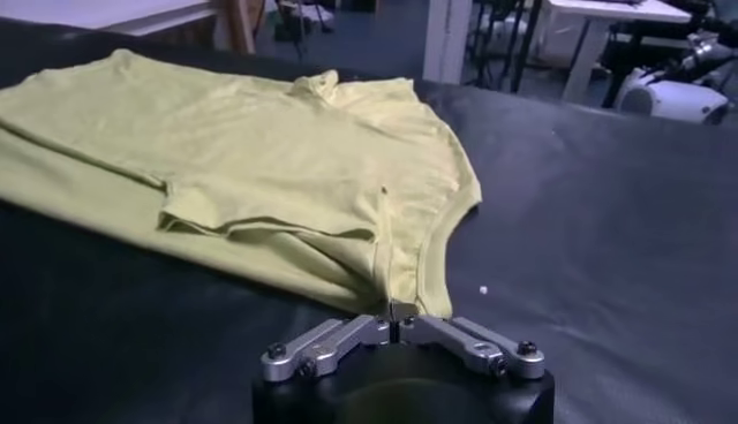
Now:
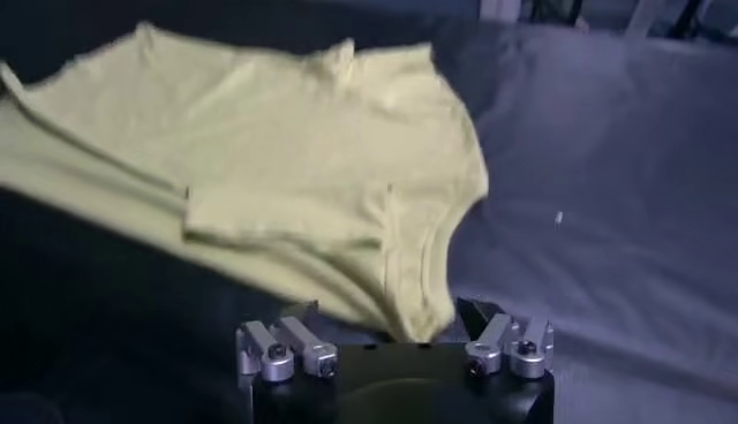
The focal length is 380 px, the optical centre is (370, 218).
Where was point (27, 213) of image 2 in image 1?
out of view
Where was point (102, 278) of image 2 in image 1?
out of view
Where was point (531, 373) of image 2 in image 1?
on the gripper
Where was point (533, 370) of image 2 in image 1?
on the gripper
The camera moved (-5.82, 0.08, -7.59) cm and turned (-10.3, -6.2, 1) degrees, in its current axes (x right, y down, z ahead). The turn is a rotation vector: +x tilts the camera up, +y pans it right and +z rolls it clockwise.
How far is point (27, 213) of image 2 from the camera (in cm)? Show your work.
Match in image 1: out of view, so can't triangulate
Estimated depth ≈ 36.5 cm
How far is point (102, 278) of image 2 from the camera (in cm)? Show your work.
Match in image 1: out of view, so can't triangulate
Estimated depth ≈ 31.4 cm
